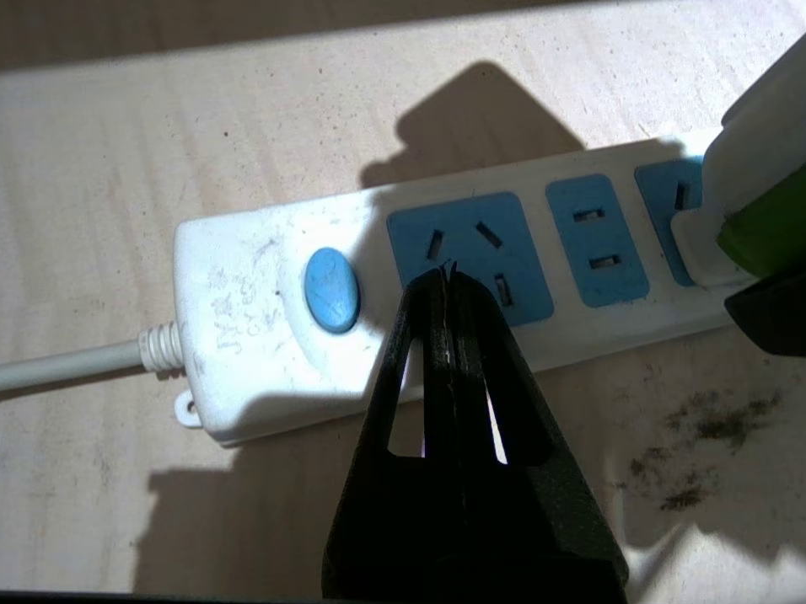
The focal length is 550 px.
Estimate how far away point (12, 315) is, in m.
0.159
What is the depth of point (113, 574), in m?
0.145
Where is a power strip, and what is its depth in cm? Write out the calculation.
Location: (260, 311)
Endpoints: (181, 340), (705, 214)
Apparent size = sqrt((705 - 181)^2 + (340 - 214)^2) = 539 px
Actual size ≈ 13.8 cm
Depth = focal length * actual size / apparent size = 550 * 13.8 / 539 = 14.1 cm
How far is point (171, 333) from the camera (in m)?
0.150
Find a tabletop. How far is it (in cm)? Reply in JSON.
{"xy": [25, 168], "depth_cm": 17.3}
